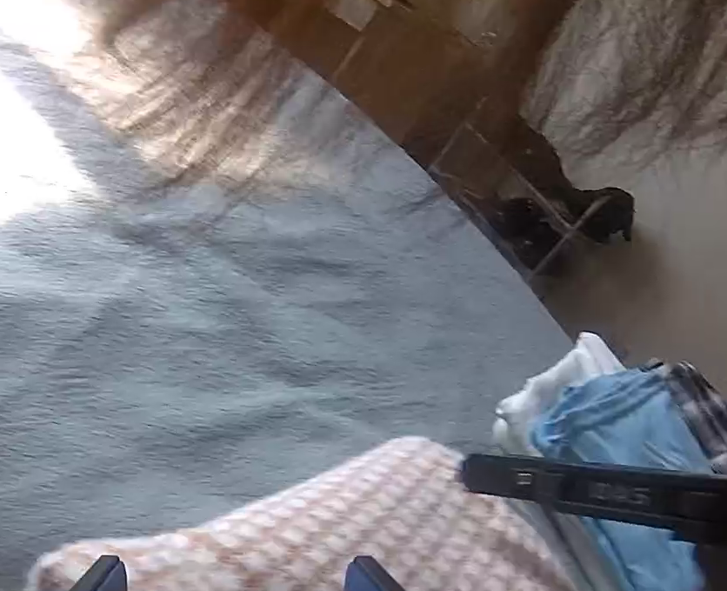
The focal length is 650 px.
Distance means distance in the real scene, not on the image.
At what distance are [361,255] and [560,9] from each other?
168.1 centimetres

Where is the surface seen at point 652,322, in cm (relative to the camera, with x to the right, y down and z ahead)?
(79.7, 4.2, 166.7)

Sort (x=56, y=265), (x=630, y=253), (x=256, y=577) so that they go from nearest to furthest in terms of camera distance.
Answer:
(x=256, y=577) → (x=56, y=265) → (x=630, y=253)

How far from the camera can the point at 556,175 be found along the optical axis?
181.5 centimetres

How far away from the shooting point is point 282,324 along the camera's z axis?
463 mm

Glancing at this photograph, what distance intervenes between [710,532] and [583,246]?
5.412ft

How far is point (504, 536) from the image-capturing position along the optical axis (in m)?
0.329

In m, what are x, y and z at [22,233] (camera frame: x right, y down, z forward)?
(-0.206, -0.045, 0.363)

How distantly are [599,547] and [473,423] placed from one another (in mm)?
146

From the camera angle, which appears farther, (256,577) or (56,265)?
(56,265)

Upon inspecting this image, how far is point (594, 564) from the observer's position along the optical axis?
44.1 cm

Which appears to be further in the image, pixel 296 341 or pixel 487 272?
pixel 487 272

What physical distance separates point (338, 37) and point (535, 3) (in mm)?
673

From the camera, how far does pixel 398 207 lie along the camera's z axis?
829mm

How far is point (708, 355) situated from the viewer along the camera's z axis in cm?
157.9

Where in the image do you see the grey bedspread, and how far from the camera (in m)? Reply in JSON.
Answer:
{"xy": [58, 346], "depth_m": 0.321}

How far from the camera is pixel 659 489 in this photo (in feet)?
0.792

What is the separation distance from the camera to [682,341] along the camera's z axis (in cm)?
162.0
